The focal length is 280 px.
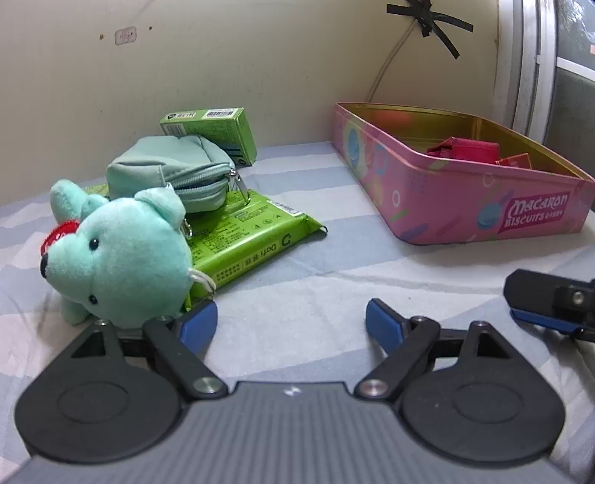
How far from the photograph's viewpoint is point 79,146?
31.7 centimetres

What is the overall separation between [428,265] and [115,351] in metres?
0.189

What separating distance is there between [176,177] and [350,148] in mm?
228

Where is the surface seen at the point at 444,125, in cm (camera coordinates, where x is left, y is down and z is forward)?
(-26.7, -20.8, 42.6)

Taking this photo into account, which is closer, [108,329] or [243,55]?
[108,329]

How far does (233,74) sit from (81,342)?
1.264 feet

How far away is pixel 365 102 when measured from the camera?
1.387ft

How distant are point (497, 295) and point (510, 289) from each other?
0.247 ft

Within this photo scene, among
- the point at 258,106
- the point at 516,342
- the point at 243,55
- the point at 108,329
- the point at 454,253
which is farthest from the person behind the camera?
the point at 258,106

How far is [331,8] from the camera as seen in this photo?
1.030ft

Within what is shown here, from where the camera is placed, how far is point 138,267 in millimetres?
109

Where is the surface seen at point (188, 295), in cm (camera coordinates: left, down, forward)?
(5.6, 2.8, 13.7)

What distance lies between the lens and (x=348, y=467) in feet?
0.125

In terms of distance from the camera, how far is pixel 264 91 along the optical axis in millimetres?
370

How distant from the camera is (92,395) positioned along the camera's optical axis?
47 mm

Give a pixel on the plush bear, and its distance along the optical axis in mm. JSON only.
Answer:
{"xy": [120, 256], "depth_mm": 107}

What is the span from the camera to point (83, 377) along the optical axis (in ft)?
0.169

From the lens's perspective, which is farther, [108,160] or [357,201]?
[108,160]

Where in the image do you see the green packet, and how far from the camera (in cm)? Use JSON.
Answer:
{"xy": [244, 238], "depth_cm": 17.3}

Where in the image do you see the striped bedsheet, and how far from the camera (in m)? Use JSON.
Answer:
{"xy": [335, 268], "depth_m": 0.184}
